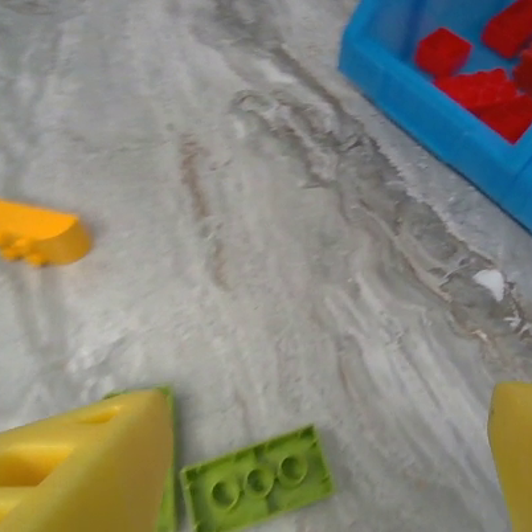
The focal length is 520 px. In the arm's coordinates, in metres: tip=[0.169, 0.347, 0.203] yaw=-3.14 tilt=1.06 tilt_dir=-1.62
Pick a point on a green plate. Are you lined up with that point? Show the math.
Green plate: at (257, 479)
Where the gripper would land if lowered vertically: (298, 511)
Error right in the image ≈ -0.018 m
Error up in the image ≈ 0.013 m
Image right, in the arm's axes = (cos(yaw), sin(yaw)) = (cos(-3.14), sin(-3.14)) = (-1.000, -0.002)
Image up, in the arm's axes = (-sin(yaw), cos(yaw)) = (0.002, -1.000)
Move = error right * image right + error up * image up = -0.018 * (-1.000, -0.002) + 0.013 * (0.002, -1.000) = (0.018, -0.013) m
New position = tip + move = (0.169, 0.347) + (0.018, -0.013) = (0.187, 0.334) m
Distance to move = sqrt(0.018^2 + (-0.013)^2) = 0.022 m
Lined up (within 0.02 m)? 0.022 >= 0.02, so no
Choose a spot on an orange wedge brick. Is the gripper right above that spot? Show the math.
Orange wedge brick: at (25, 232)
Where the gripper would land if lowered vertically: (298, 511)
Error right in the image ≈ -0.149 m
Error up in the image ≈ 0.130 m
Image right, in the arm's axes = (cos(yaw), sin(yaw)) = (cos(-3.14), sin(-3.14)) = (-1.000, -0.002)
Image up, in the arm's axes = (-sin(yaw), cos(yaw)) = (0.002, -1.000)
Move = error right * image right + error up * image up = -0.149 * (-1.000, -0.002) + 0.130 * (0.002, -1.000) = (0.149, -0.130) m
New position = tip + move = (0.169, 0.347) + (0.149, -0.130) = (0.318, 0.217) m
Distance to move = sqrt(0.149^2 + (-0.130)^2) = 0.198 m
Lined up (within 0.02 m)? 0.198 >= 0.02, so no
